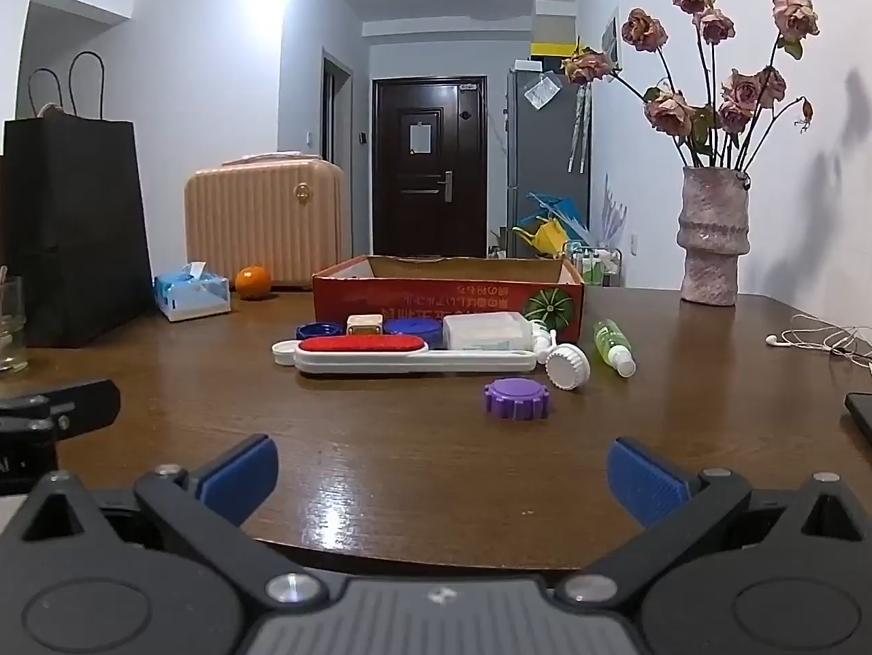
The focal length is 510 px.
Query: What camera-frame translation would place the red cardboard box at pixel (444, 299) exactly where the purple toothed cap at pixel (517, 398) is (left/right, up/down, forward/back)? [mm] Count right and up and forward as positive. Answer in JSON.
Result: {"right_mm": 57, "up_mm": -85, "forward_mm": -210}
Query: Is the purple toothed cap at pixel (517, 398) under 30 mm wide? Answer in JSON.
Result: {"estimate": false}
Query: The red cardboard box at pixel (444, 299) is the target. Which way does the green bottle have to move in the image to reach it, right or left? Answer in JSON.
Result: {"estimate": "left"}
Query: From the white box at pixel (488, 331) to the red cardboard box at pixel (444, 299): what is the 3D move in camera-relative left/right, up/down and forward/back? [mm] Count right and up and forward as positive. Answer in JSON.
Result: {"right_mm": -45, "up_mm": 36, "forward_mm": 87}
